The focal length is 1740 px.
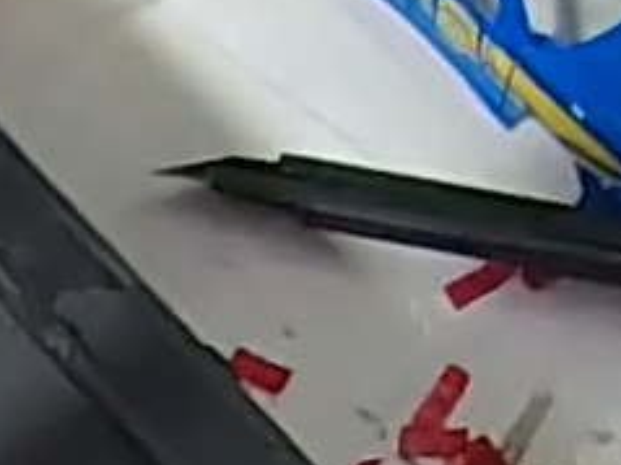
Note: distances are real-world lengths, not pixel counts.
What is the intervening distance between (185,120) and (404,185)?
1.86 inches

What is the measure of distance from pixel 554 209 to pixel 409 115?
0.121 feet

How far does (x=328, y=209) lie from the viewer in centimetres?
35.4

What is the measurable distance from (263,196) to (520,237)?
2.07 inches

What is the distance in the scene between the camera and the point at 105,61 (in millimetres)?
371

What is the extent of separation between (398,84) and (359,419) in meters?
0.077

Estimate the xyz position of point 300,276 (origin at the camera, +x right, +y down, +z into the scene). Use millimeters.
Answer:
(-2, 9, 347)

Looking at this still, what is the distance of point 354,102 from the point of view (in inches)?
14.48

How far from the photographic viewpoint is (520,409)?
33.5cm

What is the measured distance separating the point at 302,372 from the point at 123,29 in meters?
0.089

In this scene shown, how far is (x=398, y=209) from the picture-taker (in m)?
0.354

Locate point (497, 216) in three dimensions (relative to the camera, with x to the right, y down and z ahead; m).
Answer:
(0.038, -0.003, 0.354)

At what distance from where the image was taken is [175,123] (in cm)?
36.1

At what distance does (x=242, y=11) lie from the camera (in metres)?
0.383

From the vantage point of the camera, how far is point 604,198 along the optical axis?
35.3 centimetres

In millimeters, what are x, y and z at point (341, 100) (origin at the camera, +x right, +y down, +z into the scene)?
(7, -28, 368)

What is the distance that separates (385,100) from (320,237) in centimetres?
3.6

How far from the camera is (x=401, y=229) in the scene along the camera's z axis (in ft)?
1.158
